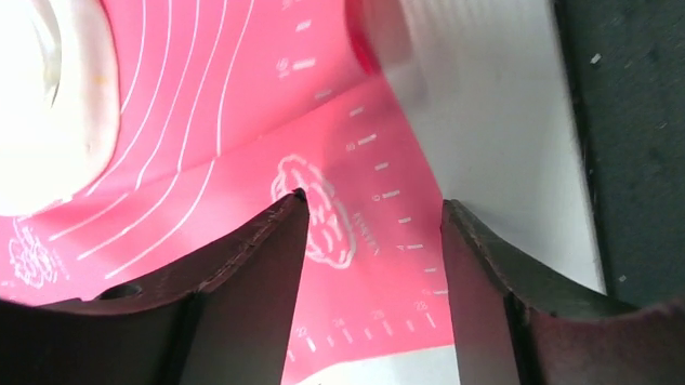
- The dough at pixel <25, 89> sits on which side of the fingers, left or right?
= left
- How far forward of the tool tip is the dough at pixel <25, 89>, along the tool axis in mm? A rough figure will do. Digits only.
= 29
